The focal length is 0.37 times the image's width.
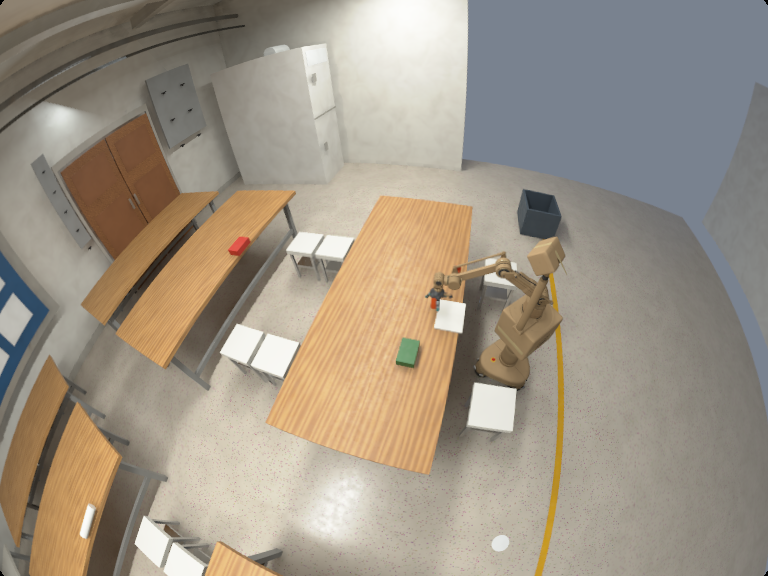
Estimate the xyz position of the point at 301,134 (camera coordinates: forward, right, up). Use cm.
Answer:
(438.8, -144.1, 268.0)

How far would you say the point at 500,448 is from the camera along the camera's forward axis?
2058mm

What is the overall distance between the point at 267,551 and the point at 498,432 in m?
2.063

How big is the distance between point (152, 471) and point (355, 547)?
80.15 inches

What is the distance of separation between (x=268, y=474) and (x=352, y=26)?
6.294 meters

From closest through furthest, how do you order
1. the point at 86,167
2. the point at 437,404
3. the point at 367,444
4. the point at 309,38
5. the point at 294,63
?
the point at 367,444, the point at 437,404, the point at 86,167, the point at 294,63, the point at 309,38

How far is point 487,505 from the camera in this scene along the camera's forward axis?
1.746m

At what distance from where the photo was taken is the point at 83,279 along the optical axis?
2.705 meters

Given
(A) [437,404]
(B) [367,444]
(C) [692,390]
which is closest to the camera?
(B) [367,444]

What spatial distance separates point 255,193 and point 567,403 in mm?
4474

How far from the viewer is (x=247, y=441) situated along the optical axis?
7.238ft

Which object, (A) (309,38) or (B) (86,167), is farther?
(A) (309,38)

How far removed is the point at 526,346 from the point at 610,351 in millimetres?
1772

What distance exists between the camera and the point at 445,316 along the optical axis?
2.025 metres

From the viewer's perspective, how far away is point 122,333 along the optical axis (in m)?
2.086

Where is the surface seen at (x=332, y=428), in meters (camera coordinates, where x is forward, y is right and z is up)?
(1.560, -0.308, -0.840)

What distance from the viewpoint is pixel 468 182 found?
4.871m

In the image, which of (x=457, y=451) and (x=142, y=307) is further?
(x=142, y=307)

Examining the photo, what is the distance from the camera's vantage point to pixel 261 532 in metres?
1.642

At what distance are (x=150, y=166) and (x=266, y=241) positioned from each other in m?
2.564

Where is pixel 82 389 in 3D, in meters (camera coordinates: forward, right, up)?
(2.314, -4.381, -1.475)

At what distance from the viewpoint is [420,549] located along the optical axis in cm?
156.0

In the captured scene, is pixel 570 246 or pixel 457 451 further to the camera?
pixel 570 246
